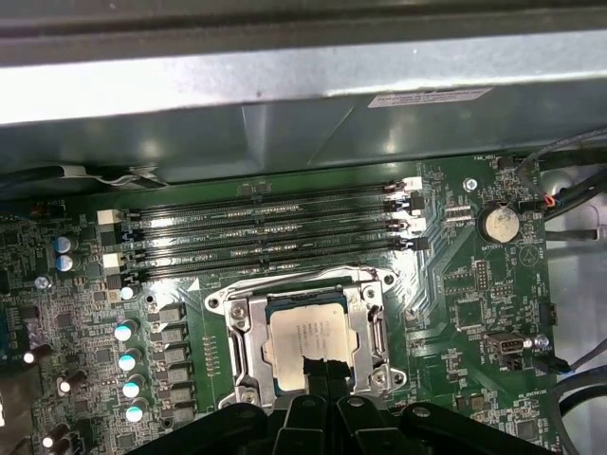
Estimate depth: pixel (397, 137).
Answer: 0.145 m
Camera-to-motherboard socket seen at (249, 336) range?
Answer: 0.194 m
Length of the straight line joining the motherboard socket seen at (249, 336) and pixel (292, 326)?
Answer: 0.023 m
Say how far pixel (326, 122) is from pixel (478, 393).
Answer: 0.189 m
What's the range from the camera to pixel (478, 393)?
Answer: 0.216 m
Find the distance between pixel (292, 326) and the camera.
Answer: 0.195 m
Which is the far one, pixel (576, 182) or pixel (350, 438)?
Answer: pixel (576, 182)
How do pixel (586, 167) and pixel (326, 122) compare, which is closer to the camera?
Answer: pixel (326, 122)
